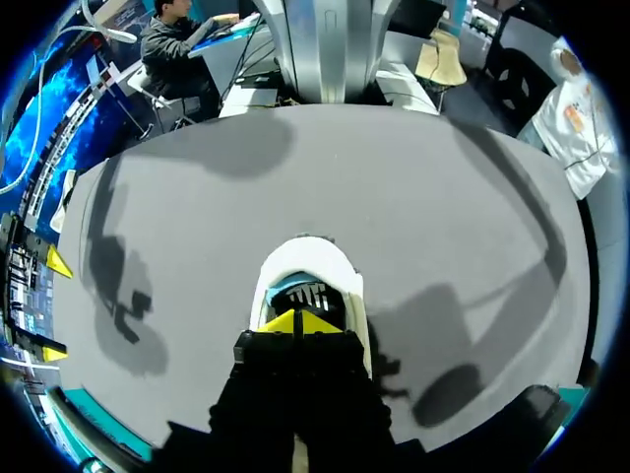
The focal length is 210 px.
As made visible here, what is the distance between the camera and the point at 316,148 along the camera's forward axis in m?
0.267

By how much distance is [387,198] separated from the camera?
0.237 m

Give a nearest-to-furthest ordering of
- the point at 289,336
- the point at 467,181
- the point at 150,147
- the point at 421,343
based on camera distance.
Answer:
the point at 289,336 → the point at 421,343 → the point at 467,181 → the point at 150,147

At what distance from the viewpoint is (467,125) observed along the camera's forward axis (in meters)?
0.274

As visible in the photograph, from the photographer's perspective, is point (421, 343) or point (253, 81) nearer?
point (421, 343)

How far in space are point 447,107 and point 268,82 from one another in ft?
5.345

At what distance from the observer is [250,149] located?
0.906 feet

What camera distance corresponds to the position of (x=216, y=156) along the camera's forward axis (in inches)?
11.00

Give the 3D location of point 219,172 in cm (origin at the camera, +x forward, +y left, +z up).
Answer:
(26.8, 12.8, 9.0)

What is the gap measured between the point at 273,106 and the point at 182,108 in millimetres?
1419

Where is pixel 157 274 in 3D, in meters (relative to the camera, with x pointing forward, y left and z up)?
(0.228, 0.206, -0.053)

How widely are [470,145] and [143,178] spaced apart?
59.5 centimetres

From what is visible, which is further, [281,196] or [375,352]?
[281,196]

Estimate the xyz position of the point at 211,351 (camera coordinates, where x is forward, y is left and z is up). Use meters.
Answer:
(0.194, 0.112, -0.132)

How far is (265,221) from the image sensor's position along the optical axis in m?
0.239

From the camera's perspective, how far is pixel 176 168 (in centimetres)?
28.2

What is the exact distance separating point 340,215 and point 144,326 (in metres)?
0.309

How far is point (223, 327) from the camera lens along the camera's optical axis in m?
0.203

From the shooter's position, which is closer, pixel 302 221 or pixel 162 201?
pixel 302 221

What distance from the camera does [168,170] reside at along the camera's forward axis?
11.13 inches

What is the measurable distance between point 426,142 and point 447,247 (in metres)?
0.167

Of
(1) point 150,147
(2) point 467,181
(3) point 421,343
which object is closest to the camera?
(3) point 421,343

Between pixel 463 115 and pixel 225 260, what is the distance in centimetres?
213.4
